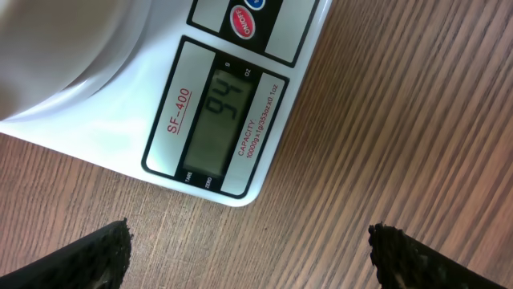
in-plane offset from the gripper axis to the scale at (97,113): Left: 0.07 m; up: 0.03 m.
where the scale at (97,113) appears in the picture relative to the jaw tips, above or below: Above.
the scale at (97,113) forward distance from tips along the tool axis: 0.05 m.
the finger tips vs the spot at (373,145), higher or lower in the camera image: Lower.
